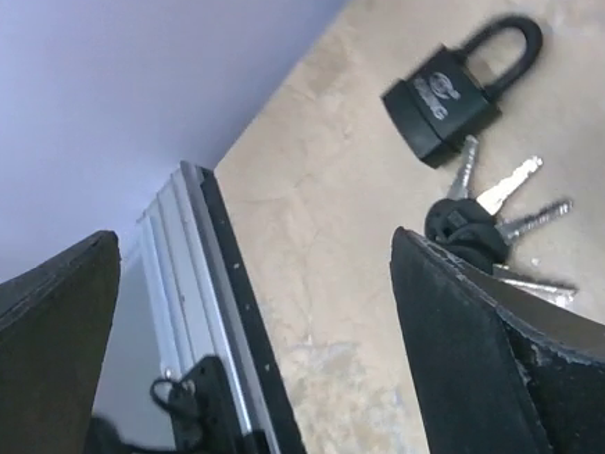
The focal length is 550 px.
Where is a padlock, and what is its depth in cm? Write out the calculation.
Pixel: (439, 106)
Edge pixels: (403, 137), (539, 27)
Apparent size = sqrt((539 - 403)^2 + (137 - 27)^2) = 175 px
Actual size ≈ 8.9 cm
Distance = focal length * actual size / apparent size = 550 * 8.9 / 175 = 28.0 cm
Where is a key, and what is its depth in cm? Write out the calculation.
Pixel: (494, 196)
Edge pixels: (484, 208), (536, 156)
Apparent size = sqrt((536 - 484)^2 + (208 - 156)^2) = 74 px
Actual size ≈ 3.7 cm
Distance = focal length * actual size / apparent size = 550 * 3.7 / 74 = 27.5 cm
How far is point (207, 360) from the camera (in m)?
0.425
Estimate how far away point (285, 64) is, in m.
0.489
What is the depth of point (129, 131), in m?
0.499
